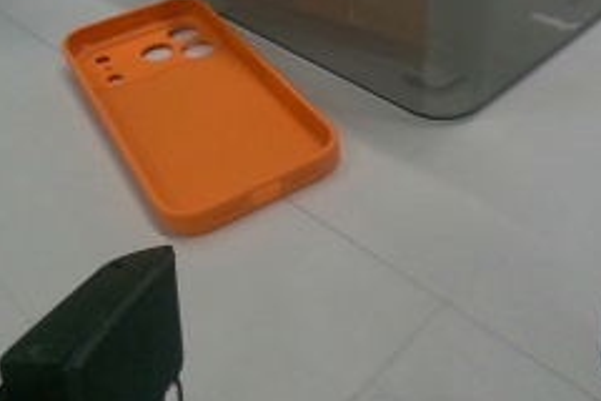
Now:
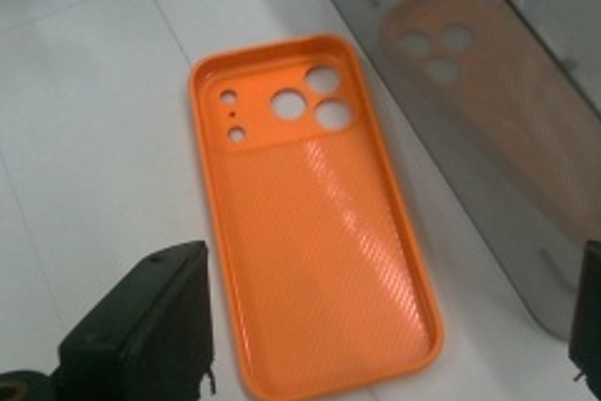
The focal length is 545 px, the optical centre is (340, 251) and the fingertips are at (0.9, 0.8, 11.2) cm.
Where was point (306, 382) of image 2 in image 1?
[214, 196]
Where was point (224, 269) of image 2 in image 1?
[124, 155]
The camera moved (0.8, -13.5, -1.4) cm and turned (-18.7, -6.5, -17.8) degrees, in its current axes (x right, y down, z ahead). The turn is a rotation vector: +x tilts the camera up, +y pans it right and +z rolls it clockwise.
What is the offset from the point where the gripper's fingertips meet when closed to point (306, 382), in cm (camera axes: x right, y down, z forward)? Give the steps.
In image 1: (214, 196)
Lens distortion: small
With the camera's turn undone = (214, 196) rotated by (18.7, 6.5, 17.8) degrees = (322, -22)
Shift in y = -22 - 382 = -404 px
Pixels from centre = -22 - 251 = -273 px
Depth = (focal length × move down - pixels from centre × move ahead) / shift = (545 × (-13.5) - (-273) × (-1.4)) / (-404) = (-7357.5 - 382.2) / (-404) = -7739.7 / (-404) = 19.2 cm
Right of the camera = (x - centre x) × depth / focal length = (306 - 340) × 19.2 / 545 = -1.2 cm
Down from the camera = (y - centre y) × depth / focal length = (382 - 251) × 19.2 / 545 = 4.6 cm
Offset = (right, down, depth) - fingertips = (-1.2, 4.6, 19.2) - (0.9, 0.8, 11.2) = (-2.1, 3.8, 8.0) cm
Between the fingers? no
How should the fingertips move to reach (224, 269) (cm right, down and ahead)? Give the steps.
In image 1: (124, 155)
Lens distortion: small
With the camera's turn undone = (124, 155) rotated by (18.7, 6.5, 17.8) degrees = (240, -99)
Shift in y = -99 - 269 = -368 px
Pixels from centre = -99 - 251 = -350 px
Depth = (focal length × move down - pixels from centre × move ahead) / shift = (545 × (-13.5) - (-350) × (-1.4)) / (-368) = (-7357.5 - 490) / (-368) = -7847.5 / (-368) = 21.3 cm
Right of the camera = (x - centre x) × depth / focal length = (224 - 340) × 21.3 / 545 = -4.5 cm
Down from the camera = (y - centre y) × depth / focal length = (269 - 251) × 21.3 / 545 = 0.7 cm
Offset = (right, down, depth) - fingertips = (-4.5, 0.7, 21.3) - (0.9, 0.8, 11.2) = (-5.4, -0.1, 10.1) cm
Between the fingers? no
